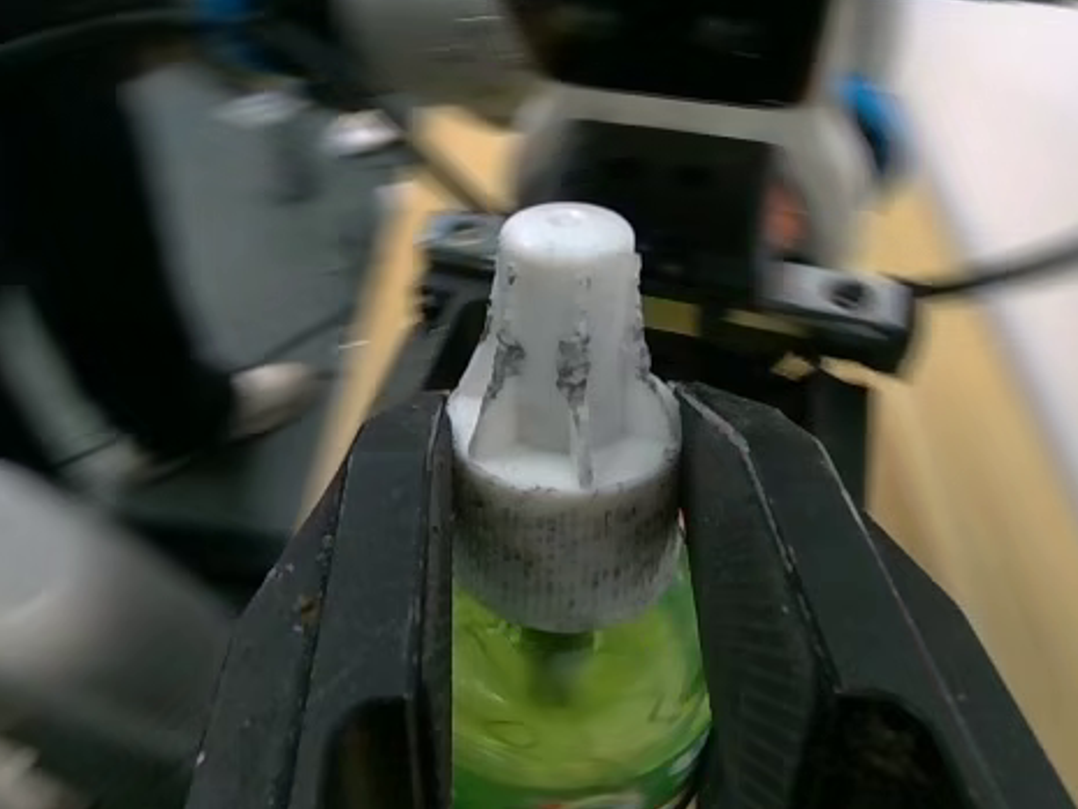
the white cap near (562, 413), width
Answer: It measures about 0.9in.
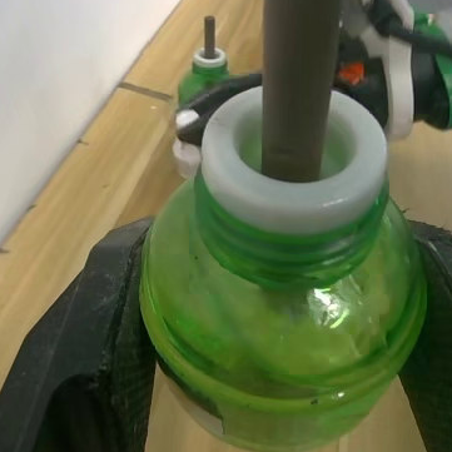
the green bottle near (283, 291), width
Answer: It measures about 1.6in.
